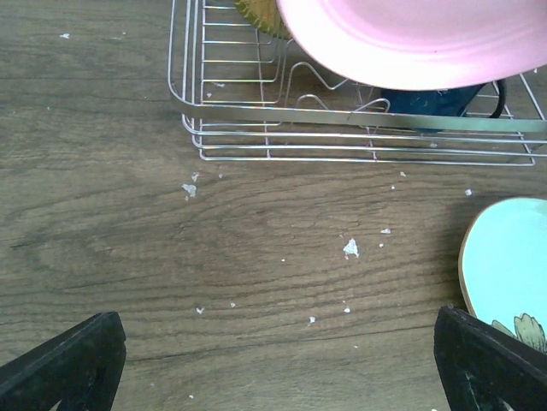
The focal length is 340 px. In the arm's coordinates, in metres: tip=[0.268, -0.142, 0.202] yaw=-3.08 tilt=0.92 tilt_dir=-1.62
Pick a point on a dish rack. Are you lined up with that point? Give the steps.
Dish rack: at (255, 100)
Going straight down, the gripper lands at: (242, 364)
Gap right in the image ≈ 0.002 m
Gap up in the image ≈ 0.271 m
Image right, in the arm's axes = (cos(yaw), sin(yaw)) = (cos(-3.08), sin(-3.08)) = (-0.998, -0.062)
Image up, in the arm's axes = (-sin(yaw), cos(yaw)) = (0.062, -0.998)
Move = gap right * image right + gap up * image up = 0.002 * (-0.998, -0.062) + 0.271 * (0.062, -0.998) = (0.015, -0.271) m
Target = tip + move = (0.268, -0.142) + (0.015, -0.271) = (0.283, -0.413) m
Distance to move = sqrt(0.015^2 + (-0.271)^2) = 0.271 m
Lined up (within 0.02 m)? 0.271 >= 0.02, so no
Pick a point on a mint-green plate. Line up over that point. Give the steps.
Mint-green plate: at (504, 247)
Going straight down, the gripper lands at: (242, 364)
Gap right in the image ≈ 0.251 m
Gap up in the image ≈ 0.102 m
Image right, in the arm's axes = (cos(yaw), sin(yaw)) = (cos(-3.08), sin(-3.08)) = (-0.998, -0.062)
Image up, in the arm's axes = (-sin(yaw), cos(yaw)) = (0.062, -0.998)
Move = gap right * image right + gap up * image up = 0.251 * (-0.998, -0.062) + 0.102 * (0.062, -0.998) = (-0.244, -0.117) m
Target = tip + move = (0.268, -0.142) + (-0.244, -0.117) = (0.024, -0.259) m
Distance to move = sqrt((-0.244)^2 + (-0.117)^2) = 0.271 m
Lined up before moving (within 0.02 m)? 0.271 >= 0.02, so no
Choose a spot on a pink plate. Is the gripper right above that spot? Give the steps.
Pink plate: at (402, 44)
Going straight down, the gripper lands at: (242, 364)
Gap right in the image ≈ 0.100 m
Gap up in the image ≈ 0.206 m
Image right, in the arm's axes = (cos(yaw), sin(yaw)) = (cos(-3.08), sin(-3.08)) = (-0.998, -0.062)
Image up, in the arm's axes = (-sin(yaw), cos(yaw)) = (0.062, -0.998)
Move = gap right * image right + gap up * image up = 0.100 * (-0.998, -0.062) + 0.206 * (0.062, -0.998) = (-0.087, -0.212) m
Target = tip + move = (0.268, -0.142) + (-0.087, -0.212) = (0.181, -0.354) m
Distance to move = sqrt((-0.087)^2 + (-0.212)^2) = 0.229 m
Lined up (within 0.02 m)? 0.229 >= 0.02, so no
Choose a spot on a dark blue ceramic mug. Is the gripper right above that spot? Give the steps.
Dark blue ceramic mug: at (450, 102)
Going straight down, the gripper lands at: (242, 364)
Gap right in the image ≈ 0.191 m
Gap up in the image ≈ 0.231 m
Image right, in the arm's axes = (cos(yaw), sin(yaw)) = (cos(-3.08), sin(-3.08)) = (-0.998, -0.062)
Image up, in the arm's axes = (-sin(yaw), cos(yaw)) = (0.062, -0.998)
Move = gap right * image right + gap up * image up = 0.191 * (-0.998, -0.062) + 0.231 * (0.062, -0.998) = (-0.176, -0.242) m
Target = tip + move = (0.268, -0.142) + (-0.176, -0.242) = (0.092, -0.384) m
Distance to move = sqrt((-0.176)^2 + (-0.242)^2) = 0.299 m
Lined up (within 0.02 m)? 0.299 >= 0.02, so no
